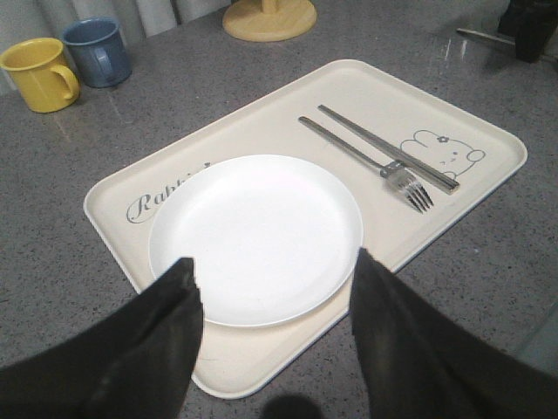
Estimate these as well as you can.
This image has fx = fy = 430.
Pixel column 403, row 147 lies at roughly 44.8 centimeters from the camera.
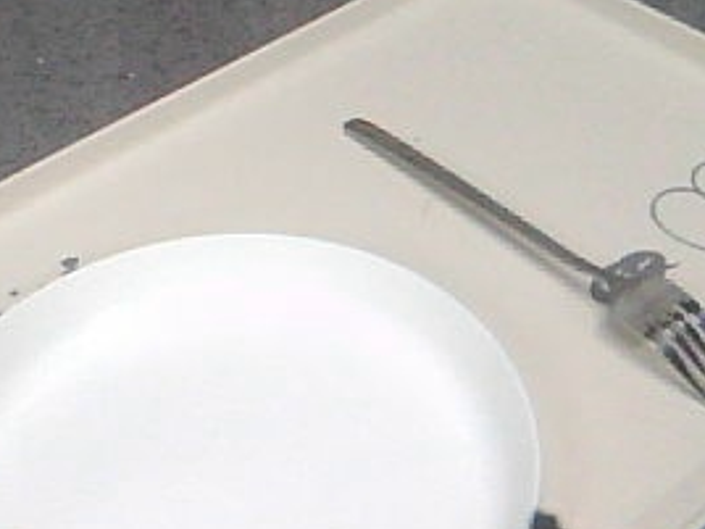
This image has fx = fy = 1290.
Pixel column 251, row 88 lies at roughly 52.1 centimeters from the camera.
